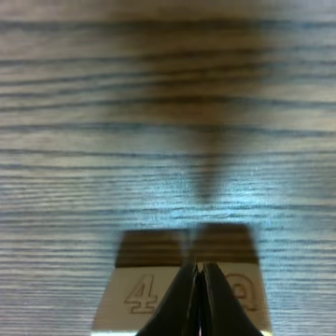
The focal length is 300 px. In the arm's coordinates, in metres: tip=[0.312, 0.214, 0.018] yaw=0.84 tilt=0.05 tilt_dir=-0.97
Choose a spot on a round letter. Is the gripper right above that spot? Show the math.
Round letter: at (244, 291)
Going straight down, the gripper lands at: (199, 227)
Error right in the picture: about 0.017 m
Error up in the picture: about -0.019 m
Picture right, in the arm's axes = (cos(yaw), sin(yaw)) = (cos(0.84), sin(0.84)) = (0.667, 0.745)
Picture up, in the arm's axes = (-sin(yaw), cos(yaw)) = (-0.745, 0.667)
Move = error right * picture right + error up * picture up = 0.017 * (0.667, 0.745) + (-0.019) * (-0.745, 0.667) = (0.025, 0.000) m
New position = tip + move = (0.312, 0.214) + (0.025, 0.000) = (0.337, 0.214) m
Length of the move = sqrt(0.025^2 + 0.000^2) = 0.025 m
Lined up (within 0.02 m)? 0.025 >= 0.02, so no
